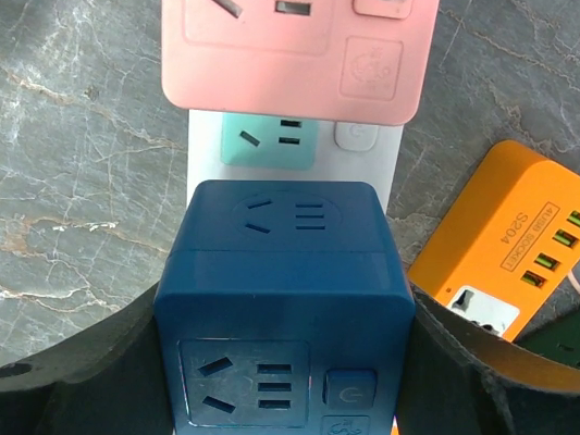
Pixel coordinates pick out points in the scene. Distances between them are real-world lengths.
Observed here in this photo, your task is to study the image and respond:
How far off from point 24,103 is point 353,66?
0.474ft

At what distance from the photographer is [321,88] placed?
0.106 metres

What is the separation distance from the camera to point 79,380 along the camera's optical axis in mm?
69

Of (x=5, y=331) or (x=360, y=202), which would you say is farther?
(x=5, y=331)

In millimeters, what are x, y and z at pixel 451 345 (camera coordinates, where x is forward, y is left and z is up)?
(88, -30, -24)

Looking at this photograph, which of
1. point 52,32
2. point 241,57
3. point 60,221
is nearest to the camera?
point 241,57

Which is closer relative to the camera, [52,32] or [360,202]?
[360,202]

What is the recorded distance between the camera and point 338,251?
11.7cm

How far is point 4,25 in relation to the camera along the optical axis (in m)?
0.175

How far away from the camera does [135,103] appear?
0.190 metres

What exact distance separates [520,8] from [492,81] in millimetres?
29

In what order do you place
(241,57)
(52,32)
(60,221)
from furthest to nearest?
(60,221) → (52,32) → (241,57)

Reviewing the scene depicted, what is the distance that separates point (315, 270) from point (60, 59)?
0.138 metres

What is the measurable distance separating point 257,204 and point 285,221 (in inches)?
0.50

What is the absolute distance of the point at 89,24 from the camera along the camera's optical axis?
0.582ft

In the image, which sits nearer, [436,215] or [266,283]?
[266,283]

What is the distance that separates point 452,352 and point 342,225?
0.169 ft

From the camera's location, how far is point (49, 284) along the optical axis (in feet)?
0.716

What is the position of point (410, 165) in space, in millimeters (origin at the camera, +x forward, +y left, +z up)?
(212, -54, 23)

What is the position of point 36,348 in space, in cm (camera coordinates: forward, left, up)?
(23.1, 12.6, -6.5)

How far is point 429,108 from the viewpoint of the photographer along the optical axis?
0.663ft

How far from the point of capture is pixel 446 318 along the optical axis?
0.104m

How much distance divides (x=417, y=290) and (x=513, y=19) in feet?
0.437
